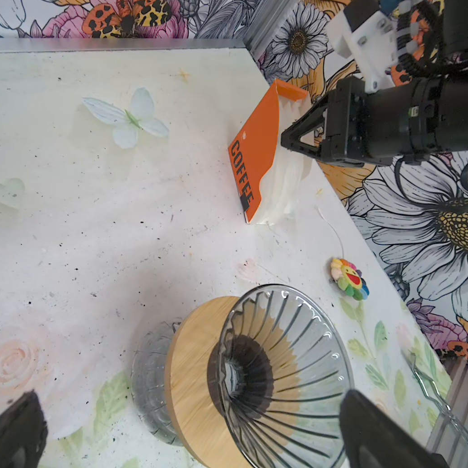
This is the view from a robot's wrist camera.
Give the pixel coordinates of the dripper. Not visible? Then just say "absent".

(286, 389)

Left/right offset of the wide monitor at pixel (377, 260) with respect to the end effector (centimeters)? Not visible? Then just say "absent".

absent

